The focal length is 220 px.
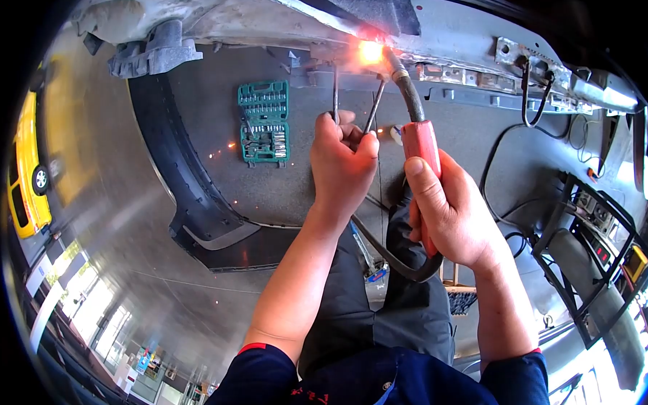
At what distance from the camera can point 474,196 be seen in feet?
0.57

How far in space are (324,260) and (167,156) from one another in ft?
3.82

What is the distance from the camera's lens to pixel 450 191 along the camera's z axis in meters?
0.18

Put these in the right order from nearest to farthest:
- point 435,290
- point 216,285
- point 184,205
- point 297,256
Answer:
point 297,256, point 435,290, point 184,205, point 216,285

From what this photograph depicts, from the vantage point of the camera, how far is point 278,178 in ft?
3.65

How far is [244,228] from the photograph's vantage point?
50.40 inches

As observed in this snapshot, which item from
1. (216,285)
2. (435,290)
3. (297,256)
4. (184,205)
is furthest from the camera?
(216,285)

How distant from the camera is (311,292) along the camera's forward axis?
0.935 ft

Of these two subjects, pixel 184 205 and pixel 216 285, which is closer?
pixel 184 205

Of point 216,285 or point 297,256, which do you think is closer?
point 297,256

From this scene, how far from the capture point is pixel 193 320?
6.444ft

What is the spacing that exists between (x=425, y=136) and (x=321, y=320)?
1.581 ft

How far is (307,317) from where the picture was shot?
0.955 feet

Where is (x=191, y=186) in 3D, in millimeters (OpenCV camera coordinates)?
(-744, -99, 1083)

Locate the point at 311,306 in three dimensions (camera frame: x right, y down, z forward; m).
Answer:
(-0.020, 0.148, 0.293)

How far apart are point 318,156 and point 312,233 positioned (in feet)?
0.32

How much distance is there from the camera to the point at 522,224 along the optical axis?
96.4 centimetres

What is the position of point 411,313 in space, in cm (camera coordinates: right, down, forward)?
(21.1, 27.2, 46.5)

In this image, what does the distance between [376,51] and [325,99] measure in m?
0.74

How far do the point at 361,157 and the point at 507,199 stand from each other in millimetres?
1205

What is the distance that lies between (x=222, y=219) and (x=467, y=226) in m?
1.19

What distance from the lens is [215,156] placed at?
3.690 ft
